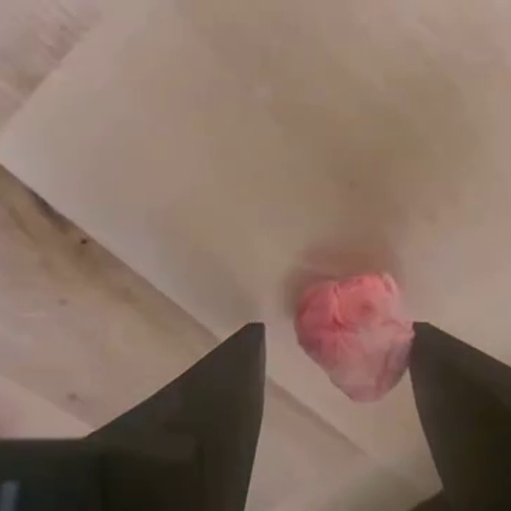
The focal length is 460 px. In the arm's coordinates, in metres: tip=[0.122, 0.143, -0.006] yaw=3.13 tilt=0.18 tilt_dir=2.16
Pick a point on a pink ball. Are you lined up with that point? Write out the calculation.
Pink ball: at (355, 339)
Spot straight below the gripper: (343, 328)
Error right in the image ≈ 0.003 m
Error up in the image ≈ -0.003 m
Image right, in the arm's axes = (cos(yaw), sin(yaw)) = (cos(3.13), sin(3.13)) = (-1.000, 0.012)
Image up, in the arm's axes = (-sin(yaw), cos(yaw)) = (-0.012, -1.000)
Move = error right × image right + error up × image up = 0.003 × (-1.000, 0.012) + (-0.003) × (-0.012, -1.000) = (-0.003, 0.003) m
Goal = tip + move = (0.122, 0.143) + (-0.003, 0.003) = (0.119, 0.146) m
Distance to move = √((-0.003)² + 0.003²) = 0.004 m
Lined up (within 0.02 m)? 0.004 < 0.02, so yes
